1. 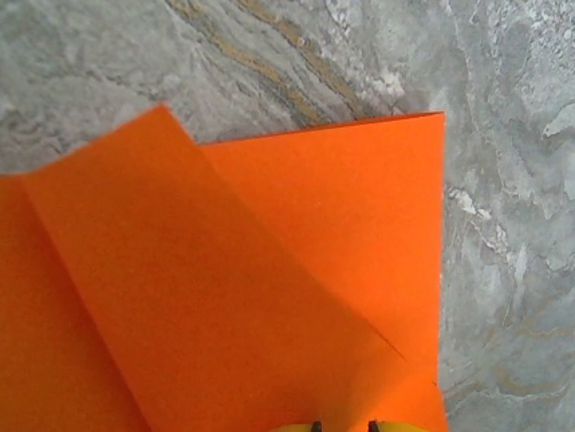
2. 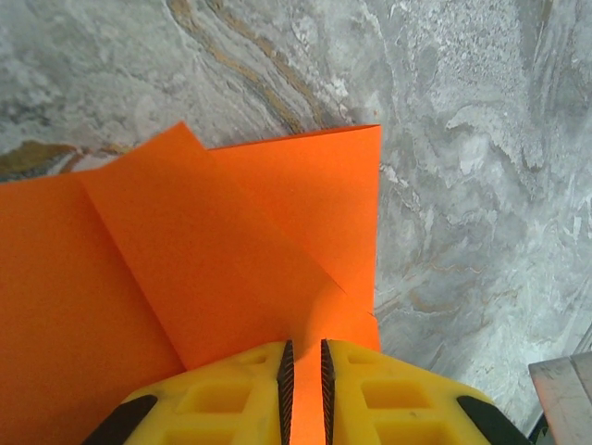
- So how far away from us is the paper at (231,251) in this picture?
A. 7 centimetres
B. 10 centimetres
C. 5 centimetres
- A
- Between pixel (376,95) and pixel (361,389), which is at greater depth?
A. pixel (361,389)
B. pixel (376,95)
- B
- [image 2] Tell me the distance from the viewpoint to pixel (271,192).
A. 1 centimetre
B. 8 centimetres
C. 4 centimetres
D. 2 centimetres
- B
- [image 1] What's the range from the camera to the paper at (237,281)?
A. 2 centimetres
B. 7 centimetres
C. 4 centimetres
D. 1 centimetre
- B
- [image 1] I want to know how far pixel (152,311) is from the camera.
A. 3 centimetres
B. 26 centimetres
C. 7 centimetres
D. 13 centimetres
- C
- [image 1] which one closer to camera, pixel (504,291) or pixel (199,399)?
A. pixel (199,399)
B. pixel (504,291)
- A
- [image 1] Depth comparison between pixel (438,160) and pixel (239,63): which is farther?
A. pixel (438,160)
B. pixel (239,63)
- A
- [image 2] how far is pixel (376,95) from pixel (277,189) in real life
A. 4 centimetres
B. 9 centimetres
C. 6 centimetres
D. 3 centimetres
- A
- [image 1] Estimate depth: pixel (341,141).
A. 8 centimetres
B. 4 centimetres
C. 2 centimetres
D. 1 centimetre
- A
